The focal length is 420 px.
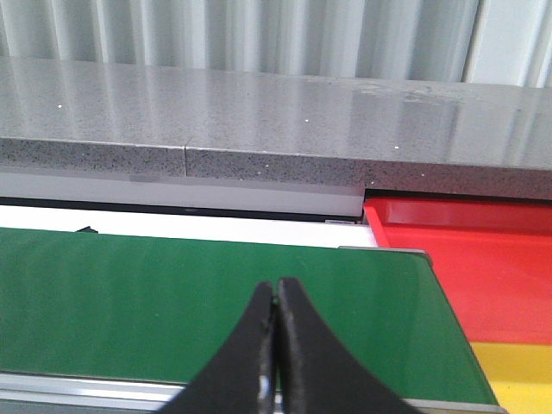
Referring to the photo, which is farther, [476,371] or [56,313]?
[56,313]

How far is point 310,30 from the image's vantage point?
1.044m

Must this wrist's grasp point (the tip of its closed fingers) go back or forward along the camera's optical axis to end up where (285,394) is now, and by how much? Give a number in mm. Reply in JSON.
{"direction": "back", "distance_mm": 28}

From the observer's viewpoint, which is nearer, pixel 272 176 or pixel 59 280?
pixel 59 280

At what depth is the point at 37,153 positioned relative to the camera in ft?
1.686

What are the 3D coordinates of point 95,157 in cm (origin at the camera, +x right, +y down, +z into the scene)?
(-21.4, -4.7, 51.3)

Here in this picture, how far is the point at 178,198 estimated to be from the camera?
21.64 inches

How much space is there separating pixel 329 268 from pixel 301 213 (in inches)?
8.75

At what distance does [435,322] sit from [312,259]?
0.336 feet

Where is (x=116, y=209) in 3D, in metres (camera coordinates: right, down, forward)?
(-0.205, 0.016, 0.559)

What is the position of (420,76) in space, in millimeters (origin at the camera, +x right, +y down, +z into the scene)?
(362, -297, 1053)

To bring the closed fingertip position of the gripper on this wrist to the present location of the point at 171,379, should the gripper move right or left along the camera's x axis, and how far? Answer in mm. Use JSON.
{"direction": "left", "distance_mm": 59}

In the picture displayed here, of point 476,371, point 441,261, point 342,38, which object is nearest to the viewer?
point 476,371

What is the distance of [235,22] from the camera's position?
1.040 meters

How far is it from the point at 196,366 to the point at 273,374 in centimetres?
18.5

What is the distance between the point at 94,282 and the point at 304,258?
0.159 m

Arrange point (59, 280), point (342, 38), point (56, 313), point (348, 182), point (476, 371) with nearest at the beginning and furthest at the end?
point (476, 371) < point (56, 313) < point (59, 280) < point (348, 182) < point (342, 38)

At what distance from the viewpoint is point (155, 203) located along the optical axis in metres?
0.556

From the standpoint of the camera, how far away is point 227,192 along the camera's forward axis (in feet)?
1.781

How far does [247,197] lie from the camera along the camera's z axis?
547 millimetres

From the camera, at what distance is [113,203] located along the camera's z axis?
55.7cm

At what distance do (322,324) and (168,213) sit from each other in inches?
19.49

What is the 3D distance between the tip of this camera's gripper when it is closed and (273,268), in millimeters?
217

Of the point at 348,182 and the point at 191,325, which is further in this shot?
the point at 348,182

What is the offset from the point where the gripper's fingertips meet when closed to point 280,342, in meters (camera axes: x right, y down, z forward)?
(-0.001, -0.002, -0.028)

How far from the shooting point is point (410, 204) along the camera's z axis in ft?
1.737

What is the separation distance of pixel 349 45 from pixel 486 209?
64.7cm
